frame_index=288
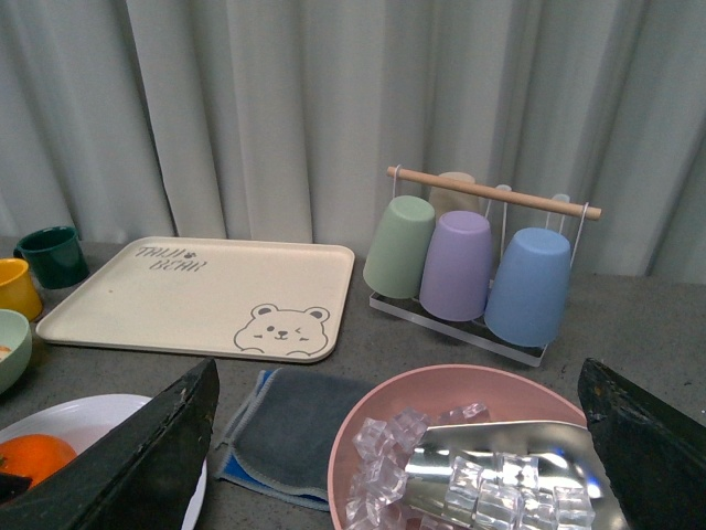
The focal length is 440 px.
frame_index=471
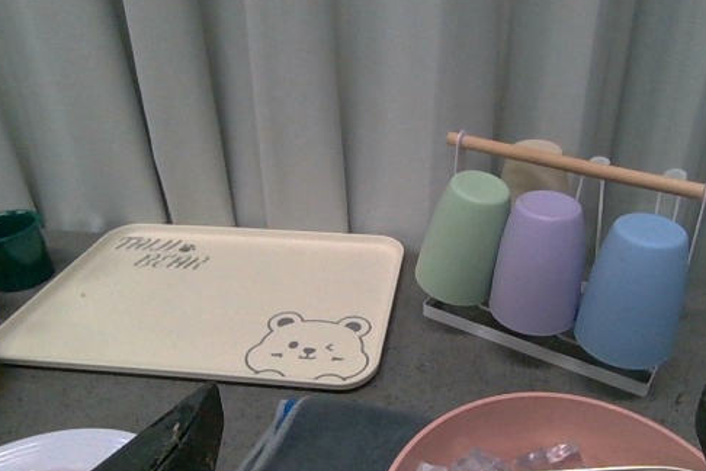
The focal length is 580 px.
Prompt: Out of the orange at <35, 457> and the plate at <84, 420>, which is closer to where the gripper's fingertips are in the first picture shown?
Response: The orange

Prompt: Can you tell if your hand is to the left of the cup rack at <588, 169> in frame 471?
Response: Yes

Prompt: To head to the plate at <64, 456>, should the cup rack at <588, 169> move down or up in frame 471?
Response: Down

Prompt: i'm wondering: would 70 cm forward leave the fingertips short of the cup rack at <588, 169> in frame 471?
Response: No

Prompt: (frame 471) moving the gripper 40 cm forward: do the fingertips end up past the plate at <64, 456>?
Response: Yes

